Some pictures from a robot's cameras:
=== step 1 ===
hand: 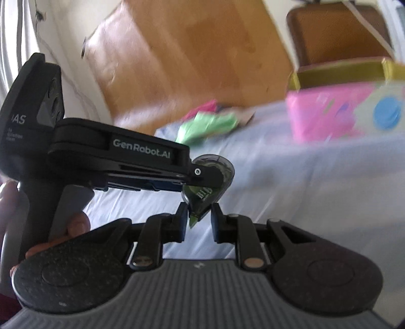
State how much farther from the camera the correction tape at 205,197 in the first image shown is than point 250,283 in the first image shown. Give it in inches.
3.8 inches behind.
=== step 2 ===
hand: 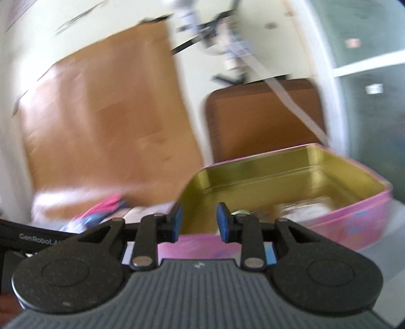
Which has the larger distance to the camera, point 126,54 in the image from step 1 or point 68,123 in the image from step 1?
Point 126,54 in the image from step 1 is further.
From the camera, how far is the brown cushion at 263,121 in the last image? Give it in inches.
It's roughly 18.0 inches from the lens.
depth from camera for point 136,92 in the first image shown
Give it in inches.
It's 26.3 inches away.
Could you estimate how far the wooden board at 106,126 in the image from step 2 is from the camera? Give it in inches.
19.9 inches.
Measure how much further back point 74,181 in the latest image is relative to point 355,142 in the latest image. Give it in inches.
7.7 inches behind.
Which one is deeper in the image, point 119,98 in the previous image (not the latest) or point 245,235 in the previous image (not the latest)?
That's point 119,98 in the previous image (not the latest).
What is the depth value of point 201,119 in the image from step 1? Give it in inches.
Its depth is about 14.6 inches.
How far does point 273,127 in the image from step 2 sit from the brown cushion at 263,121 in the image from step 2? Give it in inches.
Approximately 1.3 inches.
